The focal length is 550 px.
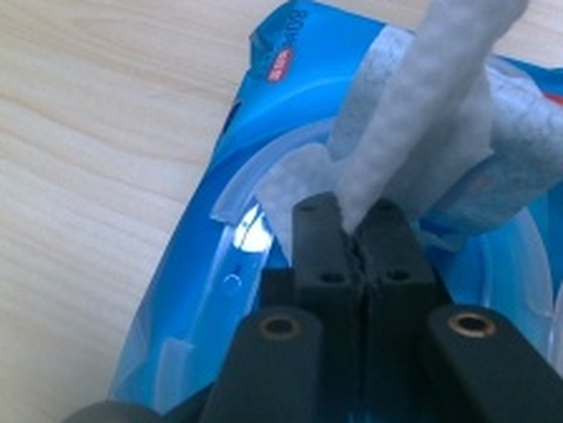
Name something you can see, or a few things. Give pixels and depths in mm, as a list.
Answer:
- white wipe [428, 94]: 80 mm

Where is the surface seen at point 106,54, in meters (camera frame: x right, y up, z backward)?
(-0.080, 0.072, -0.250)

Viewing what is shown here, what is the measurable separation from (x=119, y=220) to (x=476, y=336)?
0.17 m

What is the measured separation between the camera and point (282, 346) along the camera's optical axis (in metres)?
0.07

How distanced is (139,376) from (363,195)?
6.2 centimetres

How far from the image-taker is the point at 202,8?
10.15 inches

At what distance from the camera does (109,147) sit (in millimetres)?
227

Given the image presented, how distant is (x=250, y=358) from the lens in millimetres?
65

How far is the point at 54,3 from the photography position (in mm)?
265

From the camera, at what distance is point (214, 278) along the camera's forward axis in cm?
11.8

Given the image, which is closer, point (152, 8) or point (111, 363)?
point (111, 363)

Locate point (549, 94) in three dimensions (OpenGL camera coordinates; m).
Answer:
(0.081, 0.036, -0.164)

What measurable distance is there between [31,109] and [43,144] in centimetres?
2.1

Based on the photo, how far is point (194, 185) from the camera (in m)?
0.22

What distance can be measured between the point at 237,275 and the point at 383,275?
47 mm

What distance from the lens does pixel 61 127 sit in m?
0.23

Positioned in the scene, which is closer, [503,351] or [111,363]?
[503,351]
